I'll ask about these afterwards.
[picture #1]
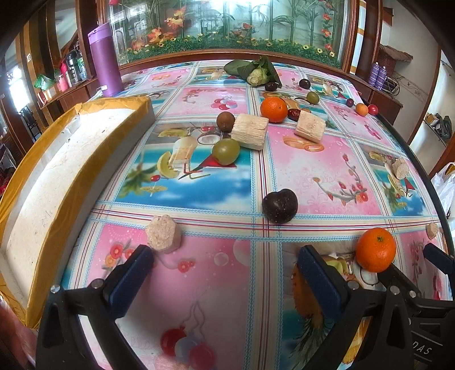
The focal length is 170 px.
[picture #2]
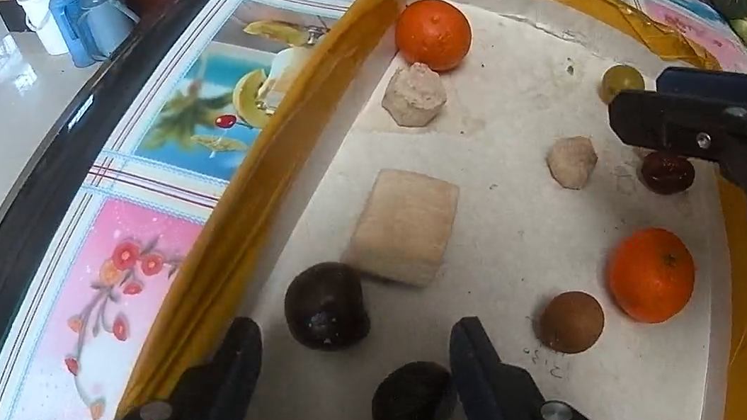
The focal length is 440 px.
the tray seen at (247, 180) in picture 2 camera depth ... 117 millimetres.
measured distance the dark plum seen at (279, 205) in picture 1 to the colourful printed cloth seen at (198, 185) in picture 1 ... 70 millimetres.
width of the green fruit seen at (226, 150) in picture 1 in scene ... 26 millimetres.
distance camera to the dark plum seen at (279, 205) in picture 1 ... 114 millimetres.
